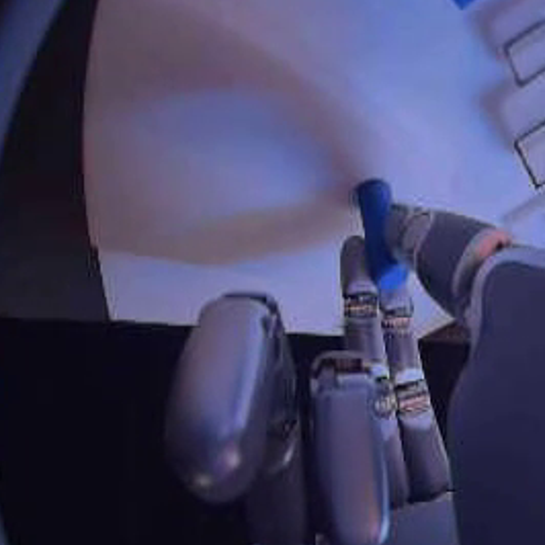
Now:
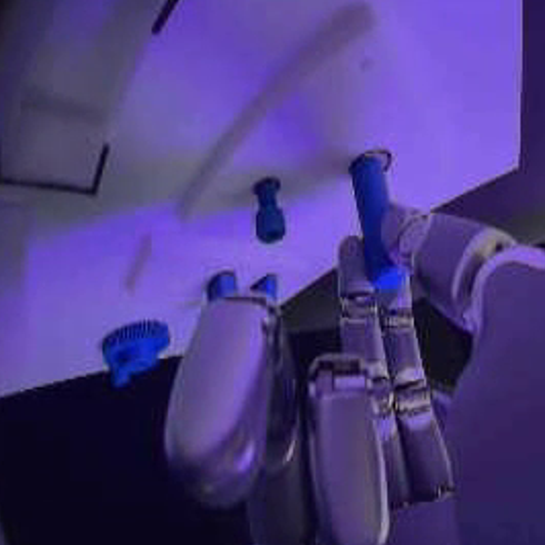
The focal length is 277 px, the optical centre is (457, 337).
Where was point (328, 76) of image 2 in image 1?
out of view
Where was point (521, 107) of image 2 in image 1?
out of view
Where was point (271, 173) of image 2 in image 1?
out of view
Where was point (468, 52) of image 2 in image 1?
out of view
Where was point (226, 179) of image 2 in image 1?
out of view
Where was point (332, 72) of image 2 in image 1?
out of view
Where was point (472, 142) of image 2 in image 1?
out of view
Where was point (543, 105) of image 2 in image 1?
out of view
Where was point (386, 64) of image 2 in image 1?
out of view
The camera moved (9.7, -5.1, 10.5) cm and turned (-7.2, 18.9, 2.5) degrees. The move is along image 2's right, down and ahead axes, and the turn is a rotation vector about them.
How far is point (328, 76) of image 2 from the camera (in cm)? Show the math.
In image 1: out of view, so can't triangulate
Depth by eye ≈ 7.4 cm
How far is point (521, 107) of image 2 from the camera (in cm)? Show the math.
In image 1: out of view, so can't triangulate
Depth by eye ≈ 14.3 cm
